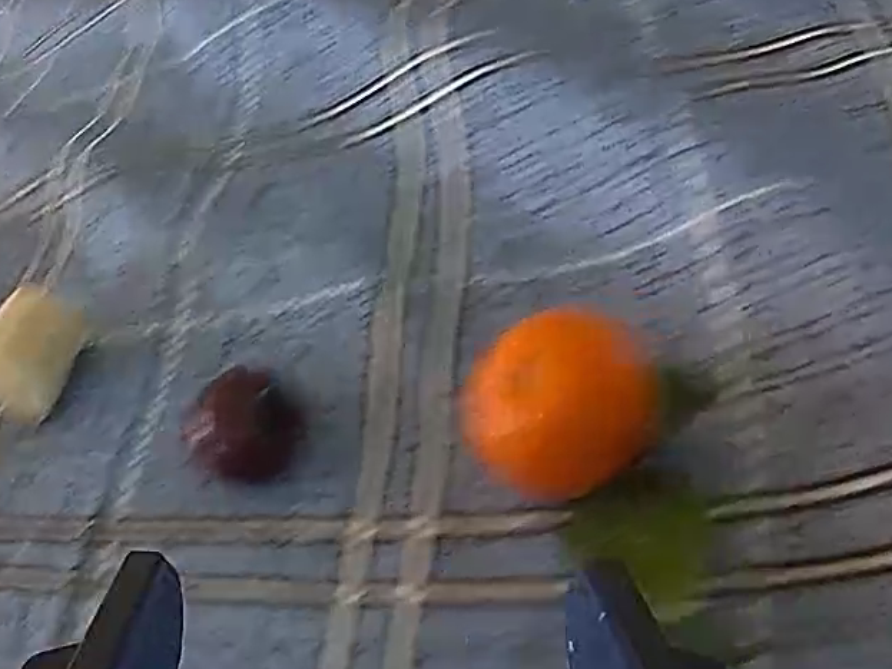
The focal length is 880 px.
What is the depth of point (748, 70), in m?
0.23
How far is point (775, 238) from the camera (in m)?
0.18
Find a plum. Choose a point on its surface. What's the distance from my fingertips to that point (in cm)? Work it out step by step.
Where the fingertips would meet: at (377, 586), depth ≈ 12.9 cm
Plum: at (248, 421), depth ≈ 20.2 cm
Forward = object depth - fingertip depth = 20.2 - 12.9 = 7.3 cm
Right of the fingertips ≈ -2.9 cm
Down from the fingertips ≈ -1.9 cm
Straight-line distance = √(forward² + right² + down²) = √(7.3² + (-2.9)² + (-1.9)²) = 8.1 cm
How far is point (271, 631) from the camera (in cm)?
18.6
